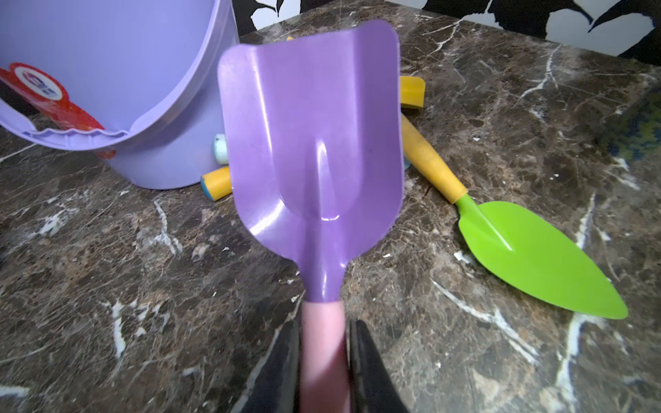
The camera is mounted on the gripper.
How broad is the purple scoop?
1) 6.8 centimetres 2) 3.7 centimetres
1)
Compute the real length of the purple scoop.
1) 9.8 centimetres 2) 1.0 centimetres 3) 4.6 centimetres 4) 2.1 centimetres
1)
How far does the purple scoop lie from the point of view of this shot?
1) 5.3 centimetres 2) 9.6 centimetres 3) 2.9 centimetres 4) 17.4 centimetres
2)
